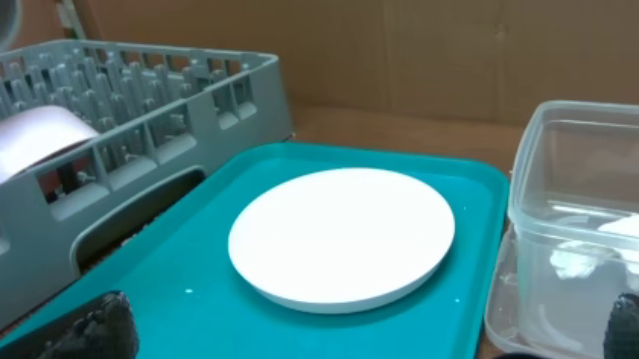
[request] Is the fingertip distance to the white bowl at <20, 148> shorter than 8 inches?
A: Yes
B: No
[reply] B: No
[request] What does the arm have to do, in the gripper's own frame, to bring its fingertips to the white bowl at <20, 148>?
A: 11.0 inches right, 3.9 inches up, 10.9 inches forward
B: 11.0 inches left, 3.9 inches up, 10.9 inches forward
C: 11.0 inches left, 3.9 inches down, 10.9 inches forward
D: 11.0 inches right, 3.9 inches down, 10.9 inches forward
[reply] C: 11.0 inches left, 3.9 inches down, 10.9 inches forward
